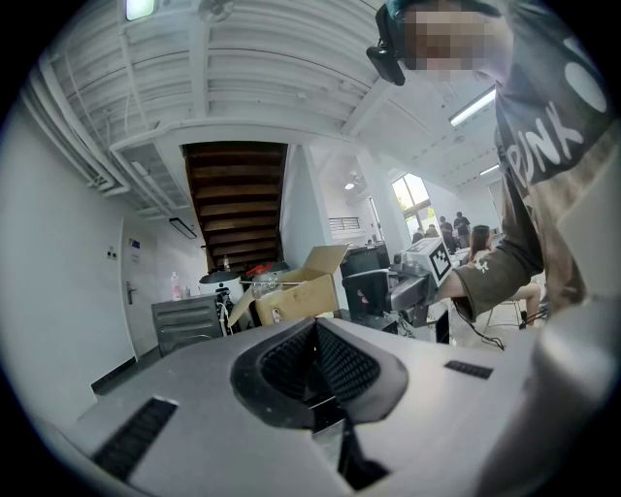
the surface at [188, 266]/the surface at [200, 172] farther from lens - The surface at [188, 266].
viewer distance to the surface at [232, 209] - 2.0 meters.
distance from camera to the surface at [389, 119] - 1.5 meters.
